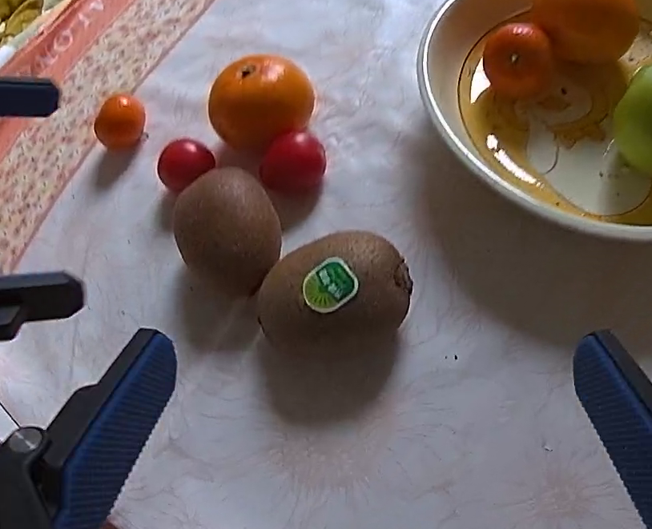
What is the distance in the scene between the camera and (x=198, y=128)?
294 mm

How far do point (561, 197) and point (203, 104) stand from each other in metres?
0.225

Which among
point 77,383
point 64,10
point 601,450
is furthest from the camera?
point 64,10

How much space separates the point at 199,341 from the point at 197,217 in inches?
2.38

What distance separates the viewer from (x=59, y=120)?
0.345 m

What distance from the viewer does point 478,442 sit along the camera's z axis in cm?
18.2

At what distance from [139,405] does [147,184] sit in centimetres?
21.4

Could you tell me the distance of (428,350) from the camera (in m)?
0.203

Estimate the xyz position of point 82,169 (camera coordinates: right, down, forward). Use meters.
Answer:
(-0.173, -0.061, 0.310)

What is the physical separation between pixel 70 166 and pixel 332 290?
241 millimetres

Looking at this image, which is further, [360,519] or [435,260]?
[435,260]

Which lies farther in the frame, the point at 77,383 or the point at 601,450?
the point at 77,383

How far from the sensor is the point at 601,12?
191 millimetres

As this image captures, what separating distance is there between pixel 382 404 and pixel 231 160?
0.523 ft

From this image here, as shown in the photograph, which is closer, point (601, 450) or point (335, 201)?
point (601, 450)

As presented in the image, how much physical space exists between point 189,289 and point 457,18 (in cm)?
20.7

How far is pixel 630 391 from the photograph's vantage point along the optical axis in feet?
0.267

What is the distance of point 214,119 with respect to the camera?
25.0cm

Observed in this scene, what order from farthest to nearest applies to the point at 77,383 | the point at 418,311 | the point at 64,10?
the point at 64,10, the point at 77,383, the point at 418,311

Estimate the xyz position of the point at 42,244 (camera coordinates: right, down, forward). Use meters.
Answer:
(-0.191, -0.007, 0.291)

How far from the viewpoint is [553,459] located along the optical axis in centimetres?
17.0

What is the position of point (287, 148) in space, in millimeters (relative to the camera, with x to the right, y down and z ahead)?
(-20, -57, 236)

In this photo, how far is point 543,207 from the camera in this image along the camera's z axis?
176 millimetres
